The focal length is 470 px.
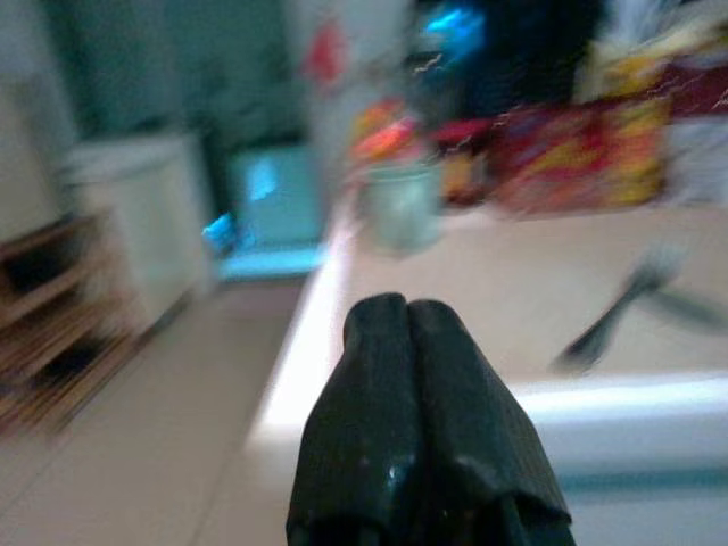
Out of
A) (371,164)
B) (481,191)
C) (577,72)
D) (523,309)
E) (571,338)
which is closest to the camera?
(571,338)

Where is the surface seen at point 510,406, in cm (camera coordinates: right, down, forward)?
(2.0, 1.9, 6.6)

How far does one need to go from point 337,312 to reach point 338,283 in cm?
5.7

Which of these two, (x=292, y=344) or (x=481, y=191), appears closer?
(x=292, y=344)

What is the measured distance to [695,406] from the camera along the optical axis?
23.0 cm

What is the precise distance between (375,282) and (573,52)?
57.3 cm

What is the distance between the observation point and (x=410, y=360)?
0.072 metres

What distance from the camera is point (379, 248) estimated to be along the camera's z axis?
1.588 ft

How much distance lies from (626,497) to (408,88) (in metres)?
0.538

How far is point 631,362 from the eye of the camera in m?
0.259

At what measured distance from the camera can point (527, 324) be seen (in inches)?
12.16

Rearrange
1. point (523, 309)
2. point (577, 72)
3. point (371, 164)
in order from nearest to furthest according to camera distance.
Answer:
point (523, 309) → point (371, 164) → point (577, 72)

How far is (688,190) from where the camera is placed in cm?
53.7

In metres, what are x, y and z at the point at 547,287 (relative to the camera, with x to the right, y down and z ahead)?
(0.140, 0.011, 0.362)

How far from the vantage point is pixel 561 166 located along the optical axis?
0.541 metres

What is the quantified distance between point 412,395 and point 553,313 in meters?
0.284

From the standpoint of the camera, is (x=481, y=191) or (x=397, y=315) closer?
(x=397, y=315)

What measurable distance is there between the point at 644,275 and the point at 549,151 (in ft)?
0.737

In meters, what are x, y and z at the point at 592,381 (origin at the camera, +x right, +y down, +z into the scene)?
(0.119, 0.058, 0.247)

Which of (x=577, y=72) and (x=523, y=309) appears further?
(x=577, y=72)

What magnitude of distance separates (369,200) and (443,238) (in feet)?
0.297

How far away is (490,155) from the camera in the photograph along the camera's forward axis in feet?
1.878

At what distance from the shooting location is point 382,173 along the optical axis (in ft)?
1.622
